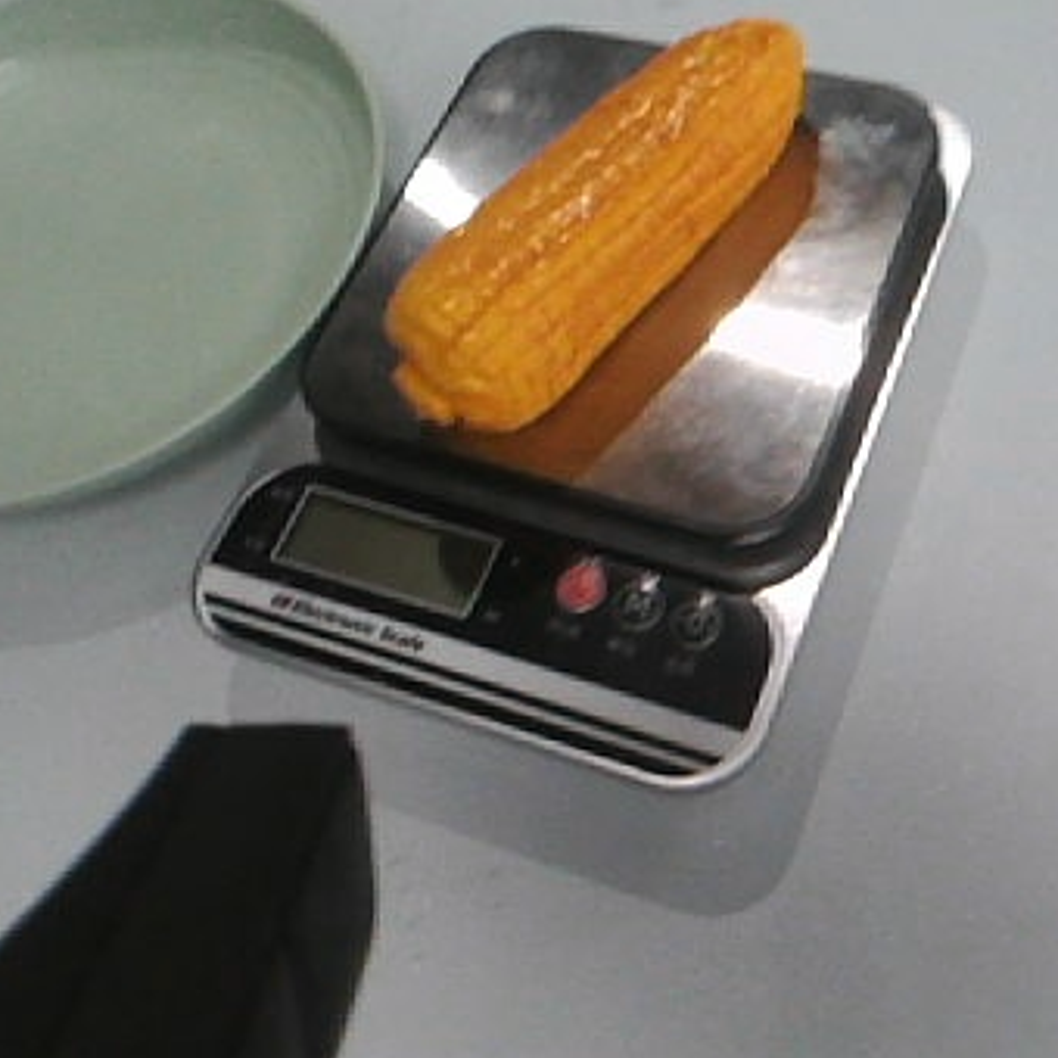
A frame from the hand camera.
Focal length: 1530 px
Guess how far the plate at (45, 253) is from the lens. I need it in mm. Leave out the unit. 457
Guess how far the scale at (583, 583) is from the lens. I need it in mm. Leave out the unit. 354
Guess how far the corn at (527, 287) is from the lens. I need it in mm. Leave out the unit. 338
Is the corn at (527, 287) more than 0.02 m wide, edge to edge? yep
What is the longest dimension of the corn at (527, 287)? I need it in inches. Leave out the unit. 5.1
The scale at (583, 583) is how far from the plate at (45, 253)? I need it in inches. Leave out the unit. 8.5
